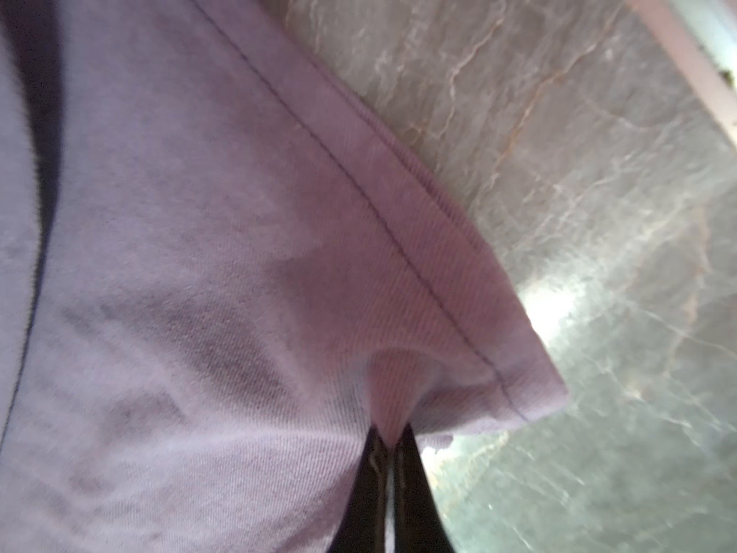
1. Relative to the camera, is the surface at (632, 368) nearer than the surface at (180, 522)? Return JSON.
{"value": true}
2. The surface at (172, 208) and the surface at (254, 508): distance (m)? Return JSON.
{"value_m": 0.115}
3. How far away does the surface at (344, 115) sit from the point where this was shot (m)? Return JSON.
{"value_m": 0.095}
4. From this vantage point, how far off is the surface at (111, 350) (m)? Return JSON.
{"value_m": 0.124}
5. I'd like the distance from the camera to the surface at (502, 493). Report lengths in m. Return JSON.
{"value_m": 0.130}
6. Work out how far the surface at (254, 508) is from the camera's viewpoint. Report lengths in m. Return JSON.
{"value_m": 0.133}
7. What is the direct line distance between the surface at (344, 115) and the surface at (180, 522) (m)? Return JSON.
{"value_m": 0.173}
